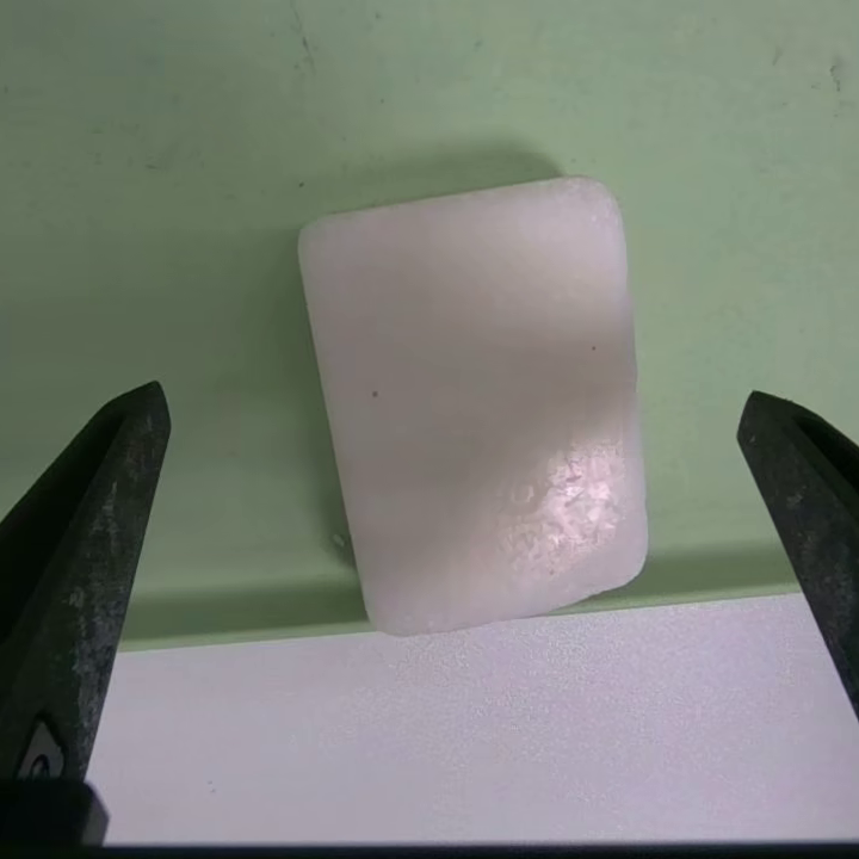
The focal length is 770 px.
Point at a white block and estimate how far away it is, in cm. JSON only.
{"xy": [465, 288], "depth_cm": 13.8}
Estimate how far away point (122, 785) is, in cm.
19.1
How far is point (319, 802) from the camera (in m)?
0.198
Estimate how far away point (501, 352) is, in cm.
14.1
